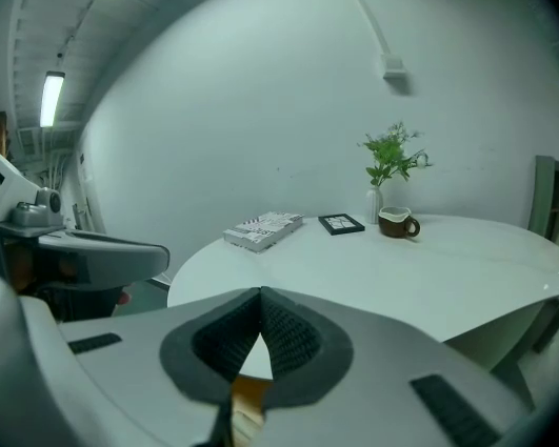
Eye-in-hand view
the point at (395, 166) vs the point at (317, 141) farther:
The point at (317, 141)
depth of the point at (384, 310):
21 centimeters
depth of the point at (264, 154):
65 centimeters
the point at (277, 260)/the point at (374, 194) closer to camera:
The point at (277, 260)
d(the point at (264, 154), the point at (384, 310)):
66 centimeters
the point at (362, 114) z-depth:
50 centimeters
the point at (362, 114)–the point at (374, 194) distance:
31 centimeters
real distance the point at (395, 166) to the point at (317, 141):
30 centimeters
